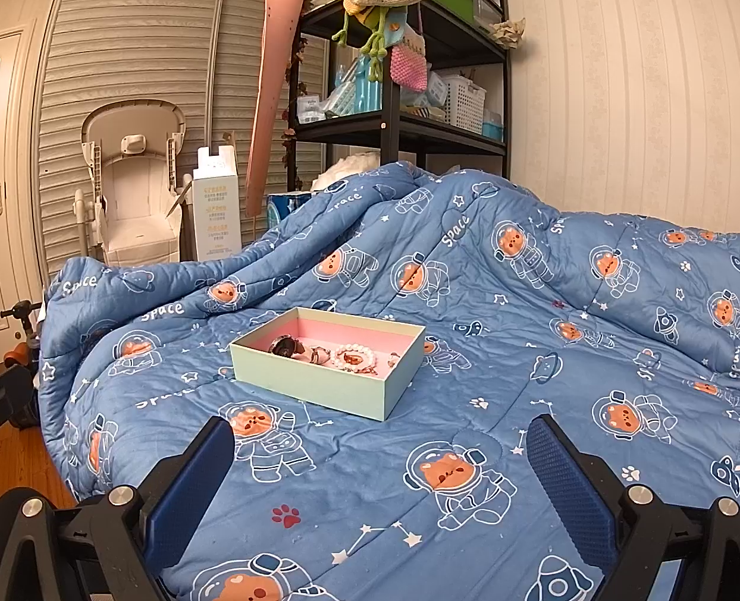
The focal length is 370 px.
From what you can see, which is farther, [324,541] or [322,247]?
[322,247]

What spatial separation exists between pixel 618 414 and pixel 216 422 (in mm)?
414

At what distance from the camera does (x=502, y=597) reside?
16.0 cm

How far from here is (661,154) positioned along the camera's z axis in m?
0.955

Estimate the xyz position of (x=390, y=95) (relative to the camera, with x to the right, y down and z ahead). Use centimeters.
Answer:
(5.2, -54.8, 86.7)

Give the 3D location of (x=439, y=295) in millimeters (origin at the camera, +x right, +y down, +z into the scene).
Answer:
(120, -9, 622)

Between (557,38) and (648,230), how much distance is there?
1.112 metres

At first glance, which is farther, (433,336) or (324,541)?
(433,336)

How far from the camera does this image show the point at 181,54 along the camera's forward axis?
127.5 centimetres

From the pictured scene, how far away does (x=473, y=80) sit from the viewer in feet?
4.608

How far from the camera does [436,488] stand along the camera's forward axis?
10.51 inches

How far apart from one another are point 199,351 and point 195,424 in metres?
0.168

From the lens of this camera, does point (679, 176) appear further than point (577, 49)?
No

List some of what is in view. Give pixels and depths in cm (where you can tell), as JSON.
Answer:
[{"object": "pearl bracelet", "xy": [354, 356]}, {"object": "blue space-print quilt", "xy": [558, 345]}, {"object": "dark watch", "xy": [285, 345], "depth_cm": 45.2}, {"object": "pale green box", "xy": [320, 384], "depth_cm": 36.8}]

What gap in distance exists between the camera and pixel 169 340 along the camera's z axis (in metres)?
0.479

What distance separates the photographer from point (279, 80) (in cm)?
100.2

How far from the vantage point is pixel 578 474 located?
0.246 feet
